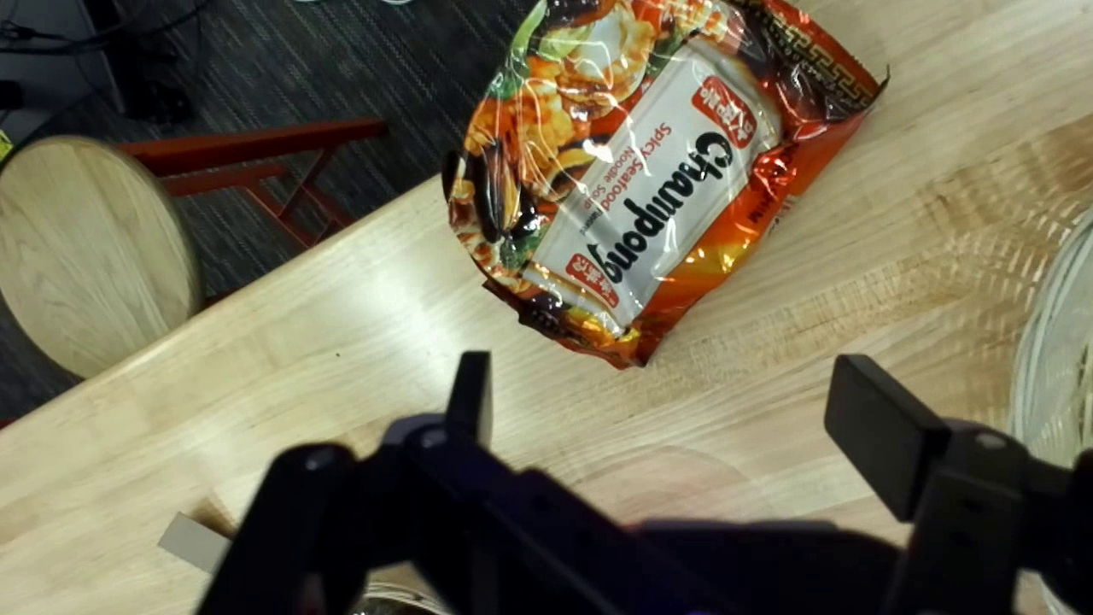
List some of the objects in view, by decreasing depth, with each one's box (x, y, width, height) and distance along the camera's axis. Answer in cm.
red wooden chair: [116, 119, 271, 129]; 88.7 cm
round wooden stool: [0, 137, 203, 241]; 78.2 cm
orange noodle packet: [445, 0, 438, 367]; 24.8 cm
round woven bowl: [1011, 209, 82, 406]; 23.6 cm

